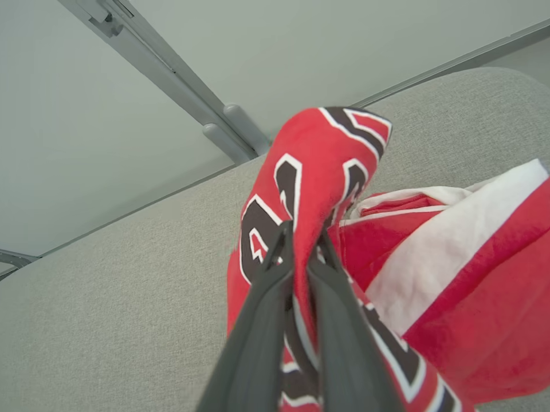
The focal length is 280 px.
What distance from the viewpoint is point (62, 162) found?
646mm

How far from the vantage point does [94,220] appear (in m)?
0.87

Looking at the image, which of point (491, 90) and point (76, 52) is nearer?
point (491, 90)

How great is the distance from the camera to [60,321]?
405 mm

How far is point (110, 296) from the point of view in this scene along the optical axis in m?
0.38

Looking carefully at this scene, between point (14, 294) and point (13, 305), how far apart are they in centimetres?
2.3

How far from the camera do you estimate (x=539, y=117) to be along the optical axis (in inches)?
9.02

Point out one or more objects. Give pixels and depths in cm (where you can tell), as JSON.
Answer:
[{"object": "grey metal rail", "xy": [170, 75], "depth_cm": 50.8}, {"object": "garment", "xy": [324, 165]}]

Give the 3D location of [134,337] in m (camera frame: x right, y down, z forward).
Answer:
(-0.161, 0.151, 0.331)

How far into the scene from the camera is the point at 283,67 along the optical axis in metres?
0.53

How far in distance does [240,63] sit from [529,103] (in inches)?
17.04

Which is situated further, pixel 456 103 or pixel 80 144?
pixel 80 144

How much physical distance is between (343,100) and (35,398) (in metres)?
0.72

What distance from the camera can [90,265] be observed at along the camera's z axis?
425 millimetres

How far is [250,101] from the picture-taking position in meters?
0.59

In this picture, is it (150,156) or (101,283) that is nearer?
(101,283)

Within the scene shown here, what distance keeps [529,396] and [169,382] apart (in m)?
0.31

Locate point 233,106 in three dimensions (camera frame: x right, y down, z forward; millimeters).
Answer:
(-85, -206, 589)
